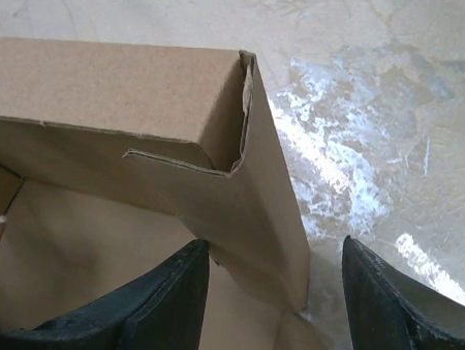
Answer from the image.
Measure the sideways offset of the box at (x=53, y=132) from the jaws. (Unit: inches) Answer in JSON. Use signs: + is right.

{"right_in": -2.4}

